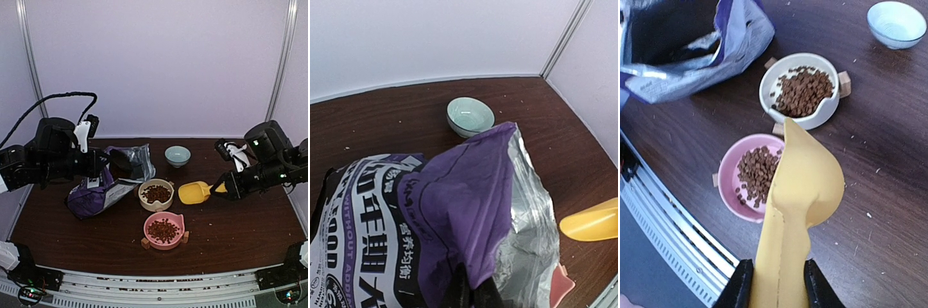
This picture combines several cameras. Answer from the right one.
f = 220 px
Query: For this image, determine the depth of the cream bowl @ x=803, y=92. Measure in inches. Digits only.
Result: 12.9
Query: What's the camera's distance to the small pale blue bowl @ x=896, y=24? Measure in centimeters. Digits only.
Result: 32.0
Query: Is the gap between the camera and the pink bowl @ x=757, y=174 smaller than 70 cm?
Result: yes
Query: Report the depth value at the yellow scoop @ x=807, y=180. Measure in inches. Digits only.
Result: 4.7
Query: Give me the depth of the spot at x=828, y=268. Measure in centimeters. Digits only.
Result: 29.2
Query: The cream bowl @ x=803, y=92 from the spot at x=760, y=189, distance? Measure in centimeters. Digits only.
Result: 16.4
